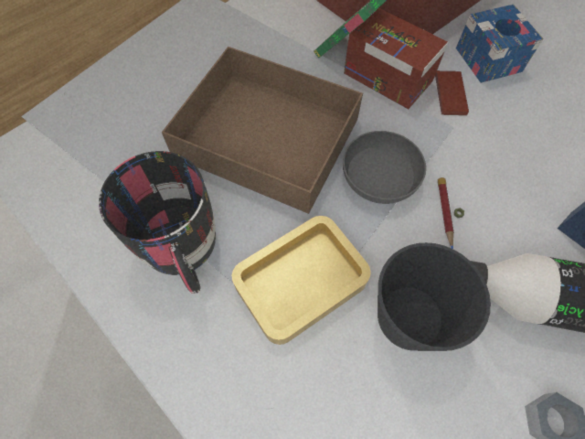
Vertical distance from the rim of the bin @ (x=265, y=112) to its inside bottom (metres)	0.043
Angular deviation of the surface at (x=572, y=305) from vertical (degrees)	52
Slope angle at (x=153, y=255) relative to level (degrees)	88
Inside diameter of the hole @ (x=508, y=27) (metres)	0.031
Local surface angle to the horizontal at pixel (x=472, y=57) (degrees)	90
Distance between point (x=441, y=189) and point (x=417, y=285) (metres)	0.118
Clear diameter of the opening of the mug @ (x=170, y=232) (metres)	0.085
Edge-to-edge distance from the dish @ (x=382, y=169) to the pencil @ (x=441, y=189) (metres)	0.023
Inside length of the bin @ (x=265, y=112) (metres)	0.171
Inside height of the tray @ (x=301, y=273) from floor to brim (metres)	0.015
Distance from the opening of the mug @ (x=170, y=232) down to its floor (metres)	0.090
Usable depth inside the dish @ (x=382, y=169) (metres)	0.020
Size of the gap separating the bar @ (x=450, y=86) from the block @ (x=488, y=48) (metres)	0.020
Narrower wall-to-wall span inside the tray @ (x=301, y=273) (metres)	0.068
